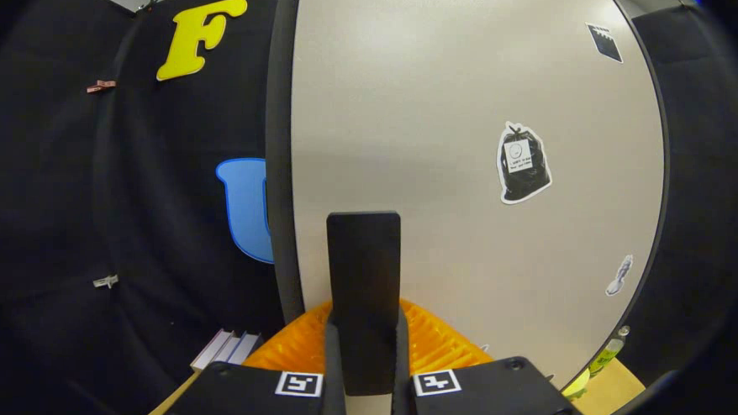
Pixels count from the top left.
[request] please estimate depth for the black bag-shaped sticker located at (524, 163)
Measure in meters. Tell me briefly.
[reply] The black bag-shaped sticker located at (524, 163) lies at roughly 0.150 meters from the camera.
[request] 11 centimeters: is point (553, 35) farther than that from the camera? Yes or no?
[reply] yes
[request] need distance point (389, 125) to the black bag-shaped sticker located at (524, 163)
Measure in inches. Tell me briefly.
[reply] Point (389, 125) and the black bag-shaped sticker located at (524, 163) sit about 3.5 inches from each other.
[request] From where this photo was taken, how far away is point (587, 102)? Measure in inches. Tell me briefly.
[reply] Point (587, 102) lies at roughly 5.7 inches from the camera.
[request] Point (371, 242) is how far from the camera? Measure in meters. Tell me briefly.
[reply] Measured from the camera, point (371, 242) is 0.115 meters away.
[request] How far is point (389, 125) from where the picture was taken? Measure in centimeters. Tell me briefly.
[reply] Along the camera's viewing axis, point (389, 125) is 14.1 centimeters out.
